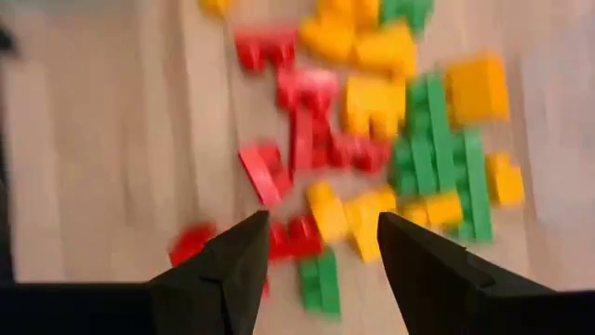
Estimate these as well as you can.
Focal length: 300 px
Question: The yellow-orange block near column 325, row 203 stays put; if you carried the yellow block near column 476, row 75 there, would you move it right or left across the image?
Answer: left

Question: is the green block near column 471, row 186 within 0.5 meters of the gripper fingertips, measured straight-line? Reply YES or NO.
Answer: YES.

